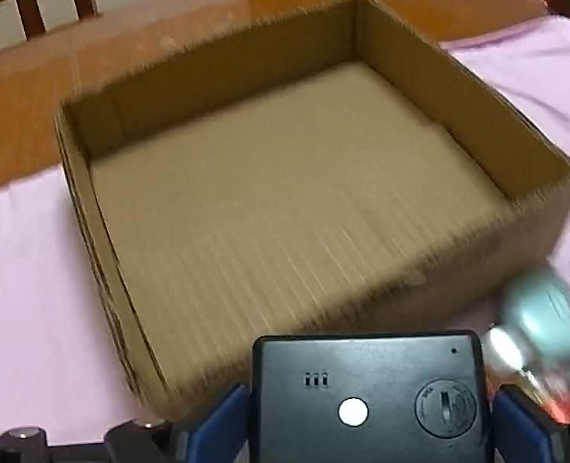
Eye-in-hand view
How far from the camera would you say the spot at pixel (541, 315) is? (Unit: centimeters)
29.1
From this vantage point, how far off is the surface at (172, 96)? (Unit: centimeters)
41.7
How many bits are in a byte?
Eight bits
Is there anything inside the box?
No, it's empty.
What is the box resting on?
It is on a pale pink cloth over a brown wooden surface.
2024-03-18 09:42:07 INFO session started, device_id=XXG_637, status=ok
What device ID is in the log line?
The device ID is XXG_637.
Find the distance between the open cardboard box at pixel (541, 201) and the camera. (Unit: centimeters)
26.8
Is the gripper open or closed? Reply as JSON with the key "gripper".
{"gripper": "open"}
